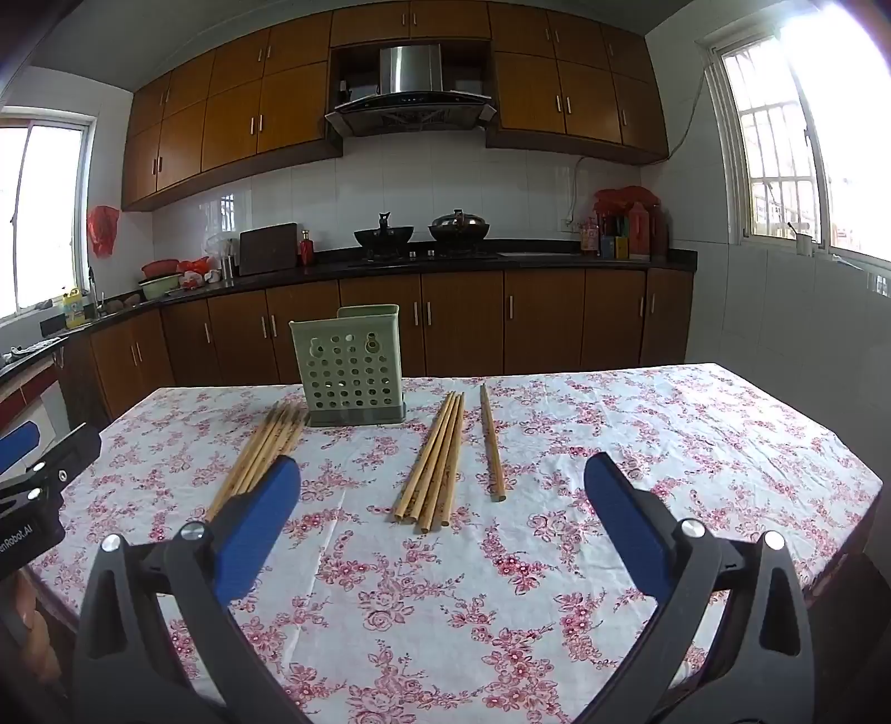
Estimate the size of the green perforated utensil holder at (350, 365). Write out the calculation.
Actual size ≈ 15.6 cm
Opposite edges: (344, 307), (352, 425)
Apparent size = sqrt((352 - 344)^2 + (425 - 307)^2) = 118 px
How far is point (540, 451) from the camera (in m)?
0.363
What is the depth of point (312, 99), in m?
1.321
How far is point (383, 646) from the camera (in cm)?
15.8
